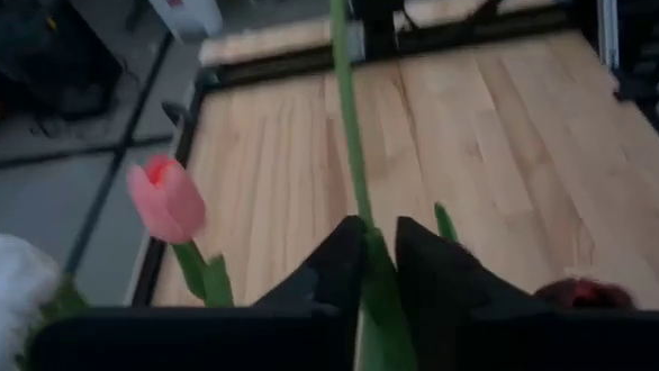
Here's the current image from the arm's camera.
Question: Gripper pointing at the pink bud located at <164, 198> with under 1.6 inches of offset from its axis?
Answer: no

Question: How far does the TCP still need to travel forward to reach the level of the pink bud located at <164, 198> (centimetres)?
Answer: 5.5

